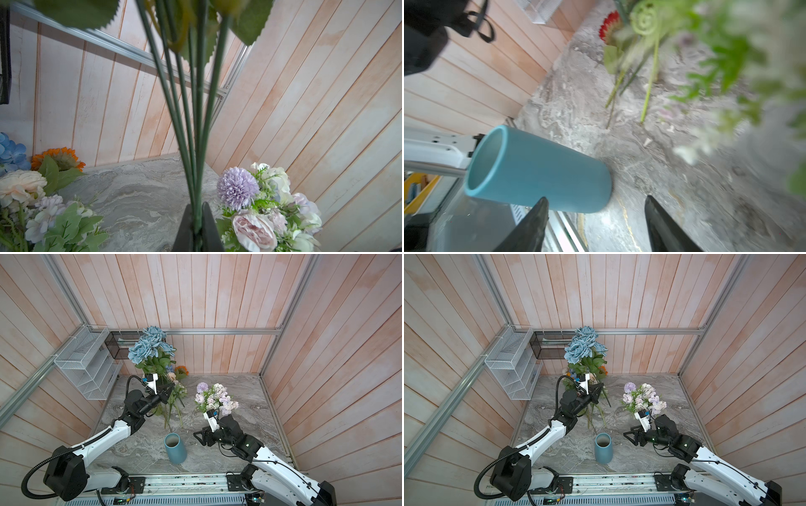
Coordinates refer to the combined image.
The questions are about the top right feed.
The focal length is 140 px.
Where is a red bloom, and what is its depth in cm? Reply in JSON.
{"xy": [608, 29], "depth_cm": 40.0}
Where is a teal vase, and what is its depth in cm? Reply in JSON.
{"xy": [538, 168], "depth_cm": 15.7}
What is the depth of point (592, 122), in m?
0.378
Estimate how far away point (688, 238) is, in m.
0.060
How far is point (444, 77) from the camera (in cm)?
50.0
